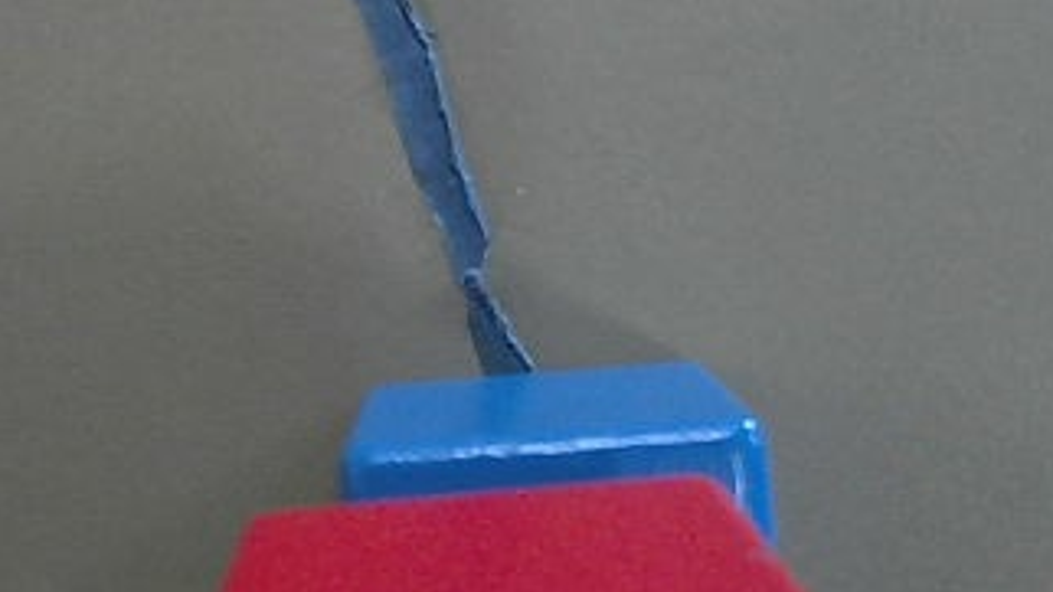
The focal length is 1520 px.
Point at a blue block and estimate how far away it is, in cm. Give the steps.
Pixel: (524, 430)
Opposite edges: (362, 417), (766, 452)
Size in the image = √((766 - 362)² + (452 - 417)²) = 406 px
True size ≈ 5.2 cm
Distance = focal length · true size / size in the image = 1520 · 5.2 / 406 = 19.5 cm
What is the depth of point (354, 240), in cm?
22.7
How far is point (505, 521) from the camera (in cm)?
15.2
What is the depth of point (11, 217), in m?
0.228
